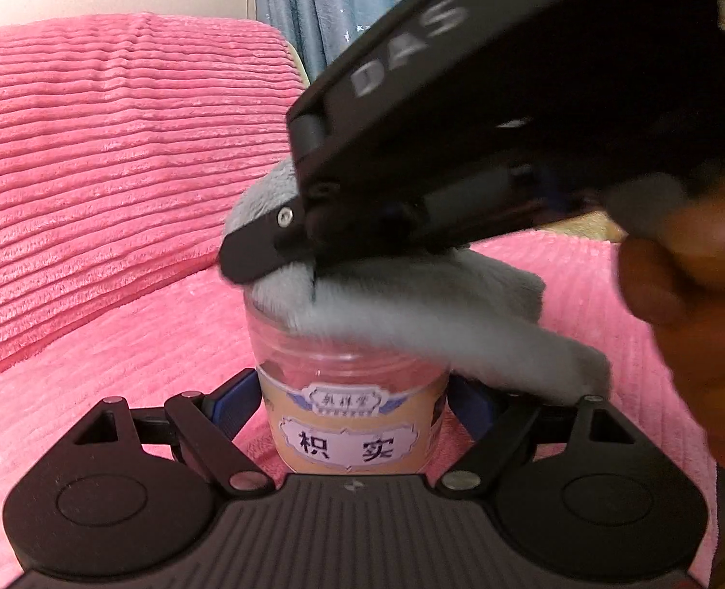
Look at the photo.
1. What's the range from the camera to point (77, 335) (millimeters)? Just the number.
284
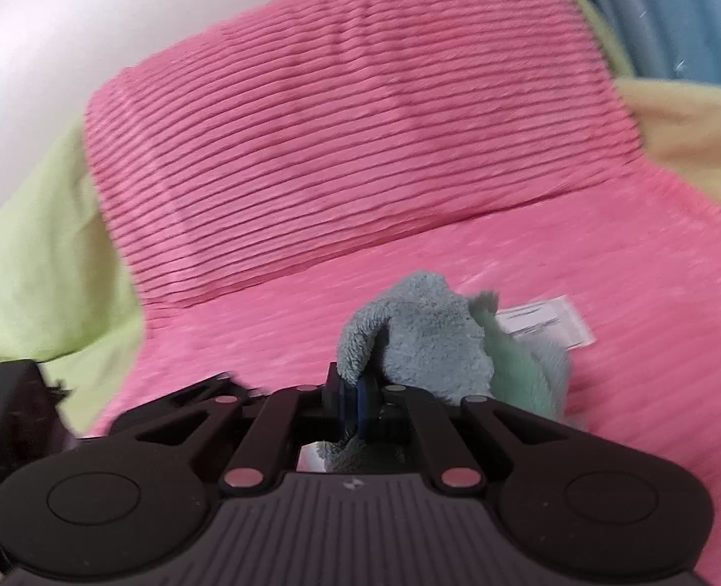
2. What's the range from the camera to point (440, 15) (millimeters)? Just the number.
416
